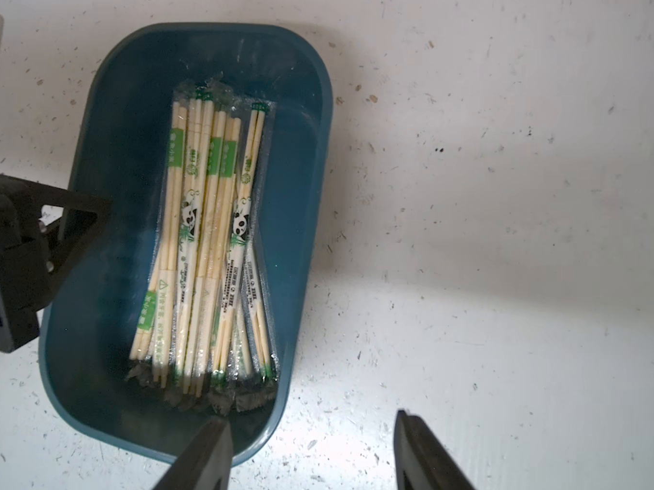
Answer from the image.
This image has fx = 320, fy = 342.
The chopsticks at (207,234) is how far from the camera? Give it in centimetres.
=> 24.5
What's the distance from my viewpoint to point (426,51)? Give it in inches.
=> 9.9
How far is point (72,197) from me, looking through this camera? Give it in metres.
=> 0.178
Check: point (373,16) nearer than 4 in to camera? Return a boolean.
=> False
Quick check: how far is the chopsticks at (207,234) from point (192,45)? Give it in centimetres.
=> 11.9
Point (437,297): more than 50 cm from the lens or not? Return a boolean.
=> False
